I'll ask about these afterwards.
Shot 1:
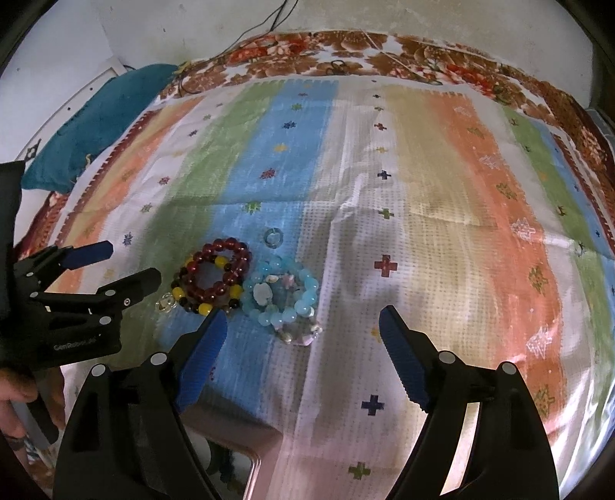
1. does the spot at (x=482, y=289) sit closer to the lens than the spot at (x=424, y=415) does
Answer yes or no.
No.
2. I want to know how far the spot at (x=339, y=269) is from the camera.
8.0 in.
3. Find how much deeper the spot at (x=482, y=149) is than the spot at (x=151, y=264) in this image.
1.5 in.
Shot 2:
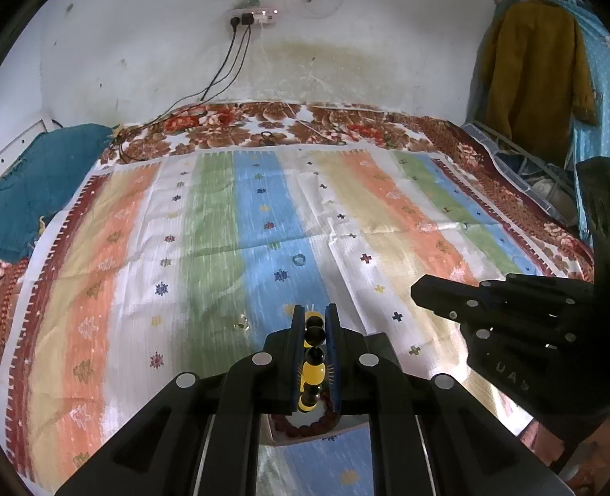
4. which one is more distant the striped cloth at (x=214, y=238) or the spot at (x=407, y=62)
The spot at (x=407, y=62).
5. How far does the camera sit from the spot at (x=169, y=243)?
15.3 in.
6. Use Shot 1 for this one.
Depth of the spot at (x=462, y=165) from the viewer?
10.0 in.
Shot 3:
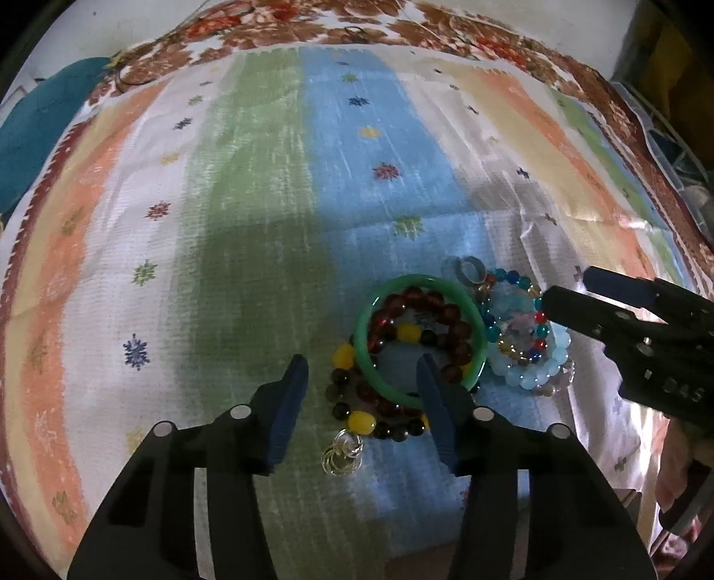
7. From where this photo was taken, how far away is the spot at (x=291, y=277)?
6.3 in.
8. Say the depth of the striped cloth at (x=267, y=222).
6.8 in.
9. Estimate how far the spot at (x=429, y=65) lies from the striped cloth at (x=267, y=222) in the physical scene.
15.2 in.
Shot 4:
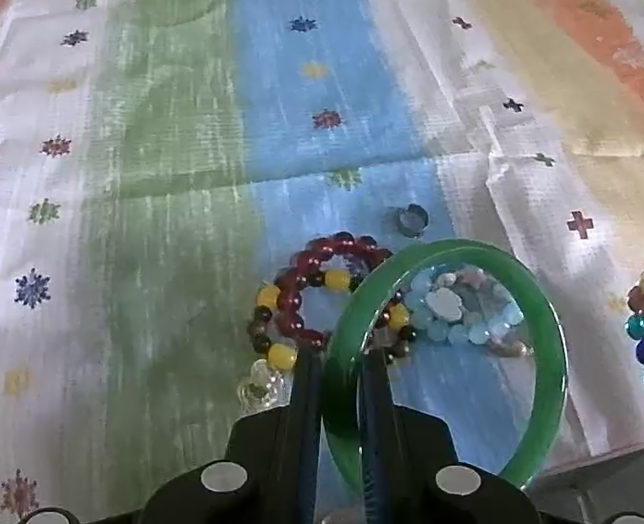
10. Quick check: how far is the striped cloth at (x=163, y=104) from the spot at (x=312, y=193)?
5.2 in.
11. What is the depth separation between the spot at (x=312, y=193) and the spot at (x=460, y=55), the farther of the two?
3.6 in.
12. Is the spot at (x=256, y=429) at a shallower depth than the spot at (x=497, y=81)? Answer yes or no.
Yes.
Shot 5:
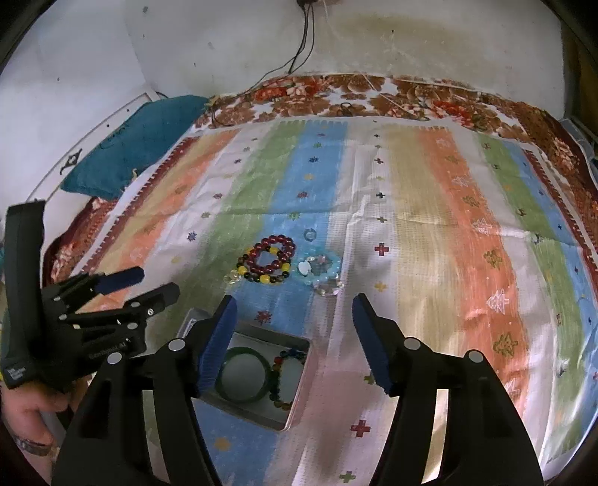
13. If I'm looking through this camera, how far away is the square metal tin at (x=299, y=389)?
6.6 in.
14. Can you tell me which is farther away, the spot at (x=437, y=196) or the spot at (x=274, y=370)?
The spot at (x=437, y=196).
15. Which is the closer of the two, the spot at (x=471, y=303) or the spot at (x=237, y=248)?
The spot at (x=471, y=303).
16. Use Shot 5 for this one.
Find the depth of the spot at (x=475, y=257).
10.5 in.
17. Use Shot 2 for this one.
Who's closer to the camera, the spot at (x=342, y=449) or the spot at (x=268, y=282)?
The spot at (x=342, y=449).
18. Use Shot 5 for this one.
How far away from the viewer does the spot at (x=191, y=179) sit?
20.9 in.
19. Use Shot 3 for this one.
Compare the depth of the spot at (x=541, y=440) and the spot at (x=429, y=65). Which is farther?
The spot at (x=429, y=65).
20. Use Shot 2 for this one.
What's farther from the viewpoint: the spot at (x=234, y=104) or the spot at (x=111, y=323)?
The spot at (x=234, y=104).
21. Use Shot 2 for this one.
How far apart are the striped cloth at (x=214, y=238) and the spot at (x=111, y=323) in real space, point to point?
9.1 in.
